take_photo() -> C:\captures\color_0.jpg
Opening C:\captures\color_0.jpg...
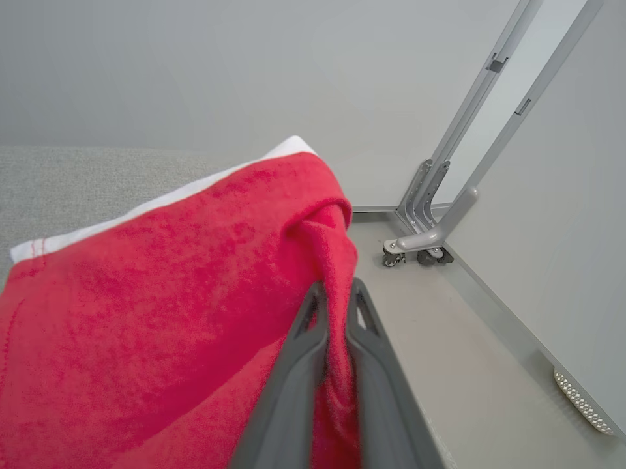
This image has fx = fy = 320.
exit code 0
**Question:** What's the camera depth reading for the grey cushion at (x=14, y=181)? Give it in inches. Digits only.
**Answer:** 8.8

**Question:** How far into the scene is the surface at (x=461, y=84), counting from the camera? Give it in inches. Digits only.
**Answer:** 26.9

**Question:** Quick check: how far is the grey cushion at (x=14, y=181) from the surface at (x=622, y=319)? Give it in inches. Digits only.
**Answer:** 27.6

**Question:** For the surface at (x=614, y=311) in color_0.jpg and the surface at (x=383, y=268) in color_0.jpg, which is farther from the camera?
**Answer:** surface at (x=383, y=268) in color_0.jpg

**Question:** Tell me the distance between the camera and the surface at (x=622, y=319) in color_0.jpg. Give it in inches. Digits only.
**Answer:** 16.8

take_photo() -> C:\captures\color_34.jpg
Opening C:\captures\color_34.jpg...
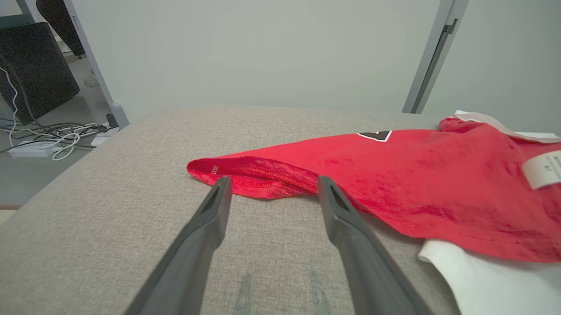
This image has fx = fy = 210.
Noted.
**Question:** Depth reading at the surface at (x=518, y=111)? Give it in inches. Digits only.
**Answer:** 24.3

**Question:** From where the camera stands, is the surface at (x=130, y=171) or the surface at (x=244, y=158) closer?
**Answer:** surface at (x=244, y=158)

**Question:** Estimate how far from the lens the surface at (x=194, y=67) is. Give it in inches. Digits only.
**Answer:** 25.0

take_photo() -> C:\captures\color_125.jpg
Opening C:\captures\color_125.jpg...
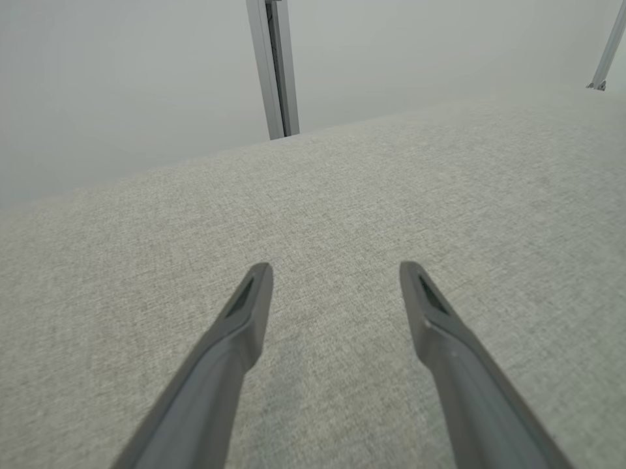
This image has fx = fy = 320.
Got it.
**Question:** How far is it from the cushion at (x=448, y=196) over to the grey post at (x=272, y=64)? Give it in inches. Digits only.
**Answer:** 18.8

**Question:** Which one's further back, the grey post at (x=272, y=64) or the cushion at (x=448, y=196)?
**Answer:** grey post

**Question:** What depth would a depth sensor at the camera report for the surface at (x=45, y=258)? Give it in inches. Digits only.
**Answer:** 7.4

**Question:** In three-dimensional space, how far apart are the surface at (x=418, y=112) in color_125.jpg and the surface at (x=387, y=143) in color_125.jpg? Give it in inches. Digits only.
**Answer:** 4.6

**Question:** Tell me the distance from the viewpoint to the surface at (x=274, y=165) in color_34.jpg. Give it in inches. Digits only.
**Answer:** 8.1

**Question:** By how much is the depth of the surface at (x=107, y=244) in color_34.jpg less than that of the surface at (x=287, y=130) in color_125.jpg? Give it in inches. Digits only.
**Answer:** 18.5

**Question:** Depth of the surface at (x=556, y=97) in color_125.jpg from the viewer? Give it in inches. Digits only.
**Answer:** 15.2

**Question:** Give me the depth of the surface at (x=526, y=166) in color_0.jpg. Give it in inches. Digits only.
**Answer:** 20.6

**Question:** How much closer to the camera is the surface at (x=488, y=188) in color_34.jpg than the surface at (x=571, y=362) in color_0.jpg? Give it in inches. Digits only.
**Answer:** 13.2

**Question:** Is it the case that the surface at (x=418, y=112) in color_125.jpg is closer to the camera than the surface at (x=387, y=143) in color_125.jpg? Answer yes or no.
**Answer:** No.

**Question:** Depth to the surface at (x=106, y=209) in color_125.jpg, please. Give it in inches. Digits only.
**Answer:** 9.2

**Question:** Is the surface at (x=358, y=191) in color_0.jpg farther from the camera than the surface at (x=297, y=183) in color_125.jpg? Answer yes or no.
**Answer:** Yes.

